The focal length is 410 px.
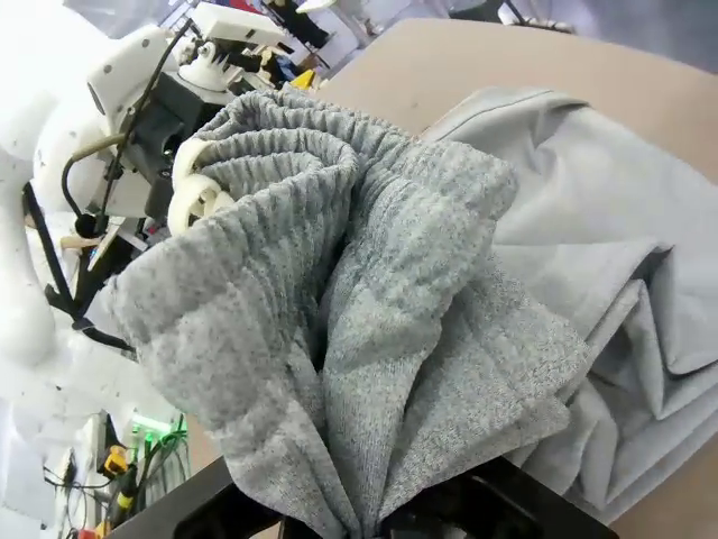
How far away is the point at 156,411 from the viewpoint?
2.168ft

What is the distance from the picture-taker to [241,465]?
7.5cm

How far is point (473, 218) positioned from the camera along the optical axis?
0.09 m

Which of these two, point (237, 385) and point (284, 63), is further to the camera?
point (284, 63)

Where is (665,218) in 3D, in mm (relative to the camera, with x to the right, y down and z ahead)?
(181, -36, 191)

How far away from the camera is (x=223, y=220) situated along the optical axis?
7.9cm

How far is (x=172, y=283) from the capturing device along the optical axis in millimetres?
73

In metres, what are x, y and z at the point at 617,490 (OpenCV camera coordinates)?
(0.120, 0.098, 0.143)

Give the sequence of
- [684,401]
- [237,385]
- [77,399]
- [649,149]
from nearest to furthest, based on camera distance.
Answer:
[237,385] < [684,401] < [649,149] < [77,399]

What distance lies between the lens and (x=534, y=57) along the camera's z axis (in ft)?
1.14

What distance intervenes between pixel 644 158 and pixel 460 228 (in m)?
0.23

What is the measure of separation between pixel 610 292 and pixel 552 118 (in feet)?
0.59

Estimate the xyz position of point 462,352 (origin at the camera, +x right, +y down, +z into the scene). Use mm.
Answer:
(24, 17, 93)

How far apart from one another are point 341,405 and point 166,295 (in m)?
0.04

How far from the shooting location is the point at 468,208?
89 mm

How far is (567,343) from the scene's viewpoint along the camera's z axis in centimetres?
8.8

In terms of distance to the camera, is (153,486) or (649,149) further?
(153,486)

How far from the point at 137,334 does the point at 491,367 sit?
77 millimetres

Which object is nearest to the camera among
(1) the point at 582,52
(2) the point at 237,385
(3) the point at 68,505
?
(2) the point at 237,385

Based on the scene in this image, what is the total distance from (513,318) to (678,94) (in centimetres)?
27.8

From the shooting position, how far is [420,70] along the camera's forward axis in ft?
1.60

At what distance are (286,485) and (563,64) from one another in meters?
0.40

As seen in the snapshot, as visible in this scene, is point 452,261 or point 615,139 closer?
point 452,261
